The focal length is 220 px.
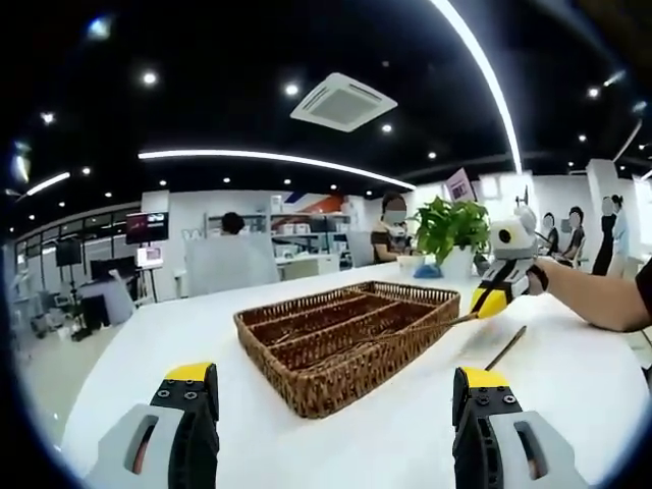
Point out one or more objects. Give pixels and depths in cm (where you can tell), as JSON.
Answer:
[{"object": "white table", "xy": [153, 336]}, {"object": "thin wooden-handled utensil", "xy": [428, 328], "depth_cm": 24.6}, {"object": "brown wicker cutlery basket", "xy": [331, 392], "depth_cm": 16.8}, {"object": "potted plant", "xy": [451, 226], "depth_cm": 66.8}]

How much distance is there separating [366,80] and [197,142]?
255.9 centimetres

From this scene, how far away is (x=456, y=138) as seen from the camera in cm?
278.2

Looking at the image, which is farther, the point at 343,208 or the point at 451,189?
the point at 343,208

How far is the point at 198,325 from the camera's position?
16.40 inches

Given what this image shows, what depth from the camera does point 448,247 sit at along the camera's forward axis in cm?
69.0

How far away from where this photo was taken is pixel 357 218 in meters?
5.573

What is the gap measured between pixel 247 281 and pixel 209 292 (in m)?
0.195

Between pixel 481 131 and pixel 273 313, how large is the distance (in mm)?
3897

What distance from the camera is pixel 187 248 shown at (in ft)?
2.716

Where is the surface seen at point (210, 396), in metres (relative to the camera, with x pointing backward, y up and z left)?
(-0.071, -0.060, 0.057)

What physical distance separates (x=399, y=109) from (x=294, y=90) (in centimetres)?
139.0

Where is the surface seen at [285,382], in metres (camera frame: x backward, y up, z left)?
(-0.169, -0.106, 0.046)

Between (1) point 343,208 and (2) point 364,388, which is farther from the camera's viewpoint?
(1) point 343,208

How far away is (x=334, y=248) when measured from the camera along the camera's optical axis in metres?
4.085

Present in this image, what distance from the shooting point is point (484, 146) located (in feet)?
9.334

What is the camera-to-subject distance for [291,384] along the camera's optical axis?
161 millimetres

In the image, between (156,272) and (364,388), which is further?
(156,272)
